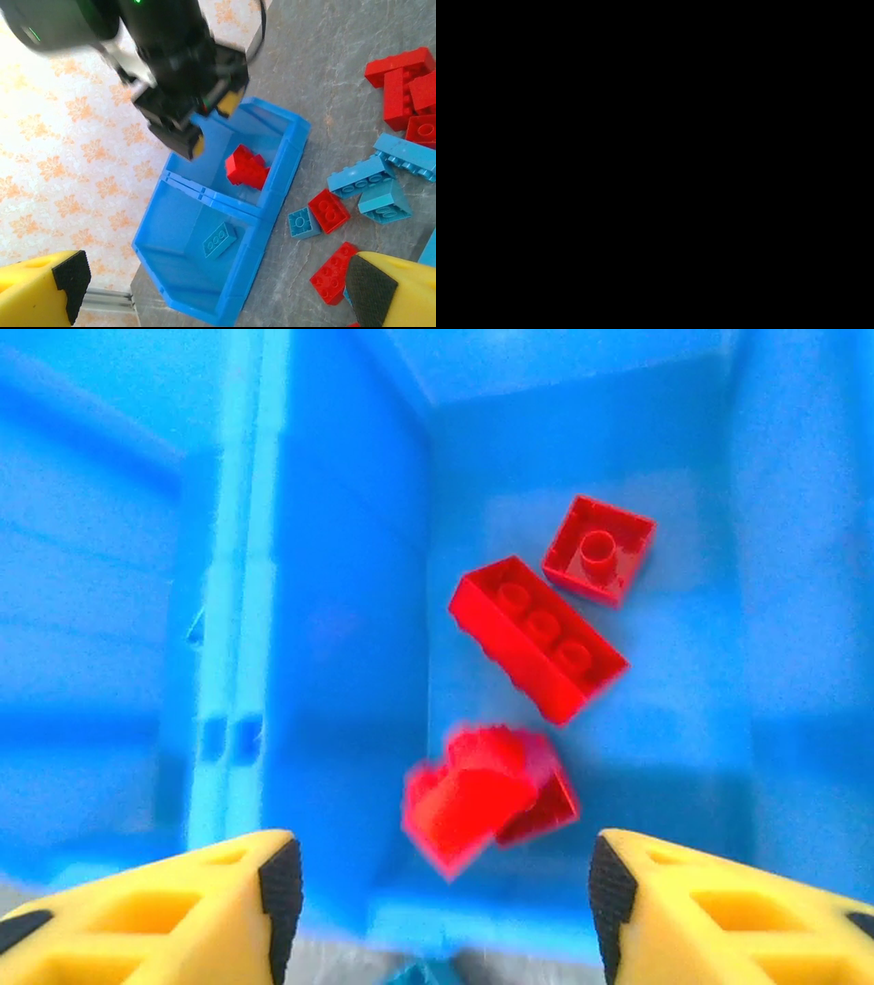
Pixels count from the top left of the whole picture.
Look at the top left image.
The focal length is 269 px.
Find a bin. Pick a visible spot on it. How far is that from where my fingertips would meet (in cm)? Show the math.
Where the fingertips would meet: pixel (218, 263), depth ≈ 9.4 cm
Bin: pixel (225, 310), depth ≈ 35.2 cm
Forward = object depth − fingertip depth = 35.2 − 9.4 = 25.8 cm
Right of the fingertips ≈ 1.3 cm
Down from the fingertips ≈ 15.8 cm
Straight-line distance = √(forward² + right² + down²) = √(25.8² + 1.3² + 15.8²) = 30.3 cm
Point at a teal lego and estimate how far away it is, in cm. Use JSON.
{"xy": [219, 240], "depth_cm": 45.4}
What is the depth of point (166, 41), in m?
0.193
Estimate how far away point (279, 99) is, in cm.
50.6
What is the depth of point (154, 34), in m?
0.187
